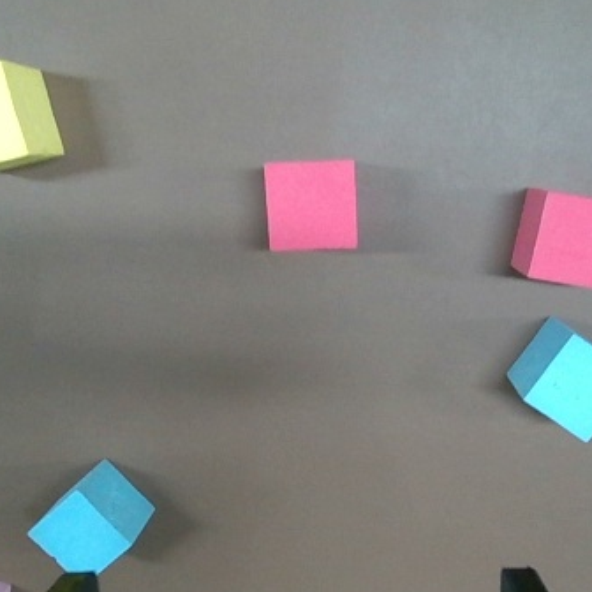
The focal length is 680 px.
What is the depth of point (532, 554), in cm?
57.4
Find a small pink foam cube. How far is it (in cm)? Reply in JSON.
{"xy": [573, 233], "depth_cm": 45.3}
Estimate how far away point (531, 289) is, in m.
0.522
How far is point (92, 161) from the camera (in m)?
0.515
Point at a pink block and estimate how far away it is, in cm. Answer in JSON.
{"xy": [310, 196], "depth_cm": 45.6}
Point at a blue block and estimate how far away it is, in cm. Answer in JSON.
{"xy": [564, 377], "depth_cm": 47.3}
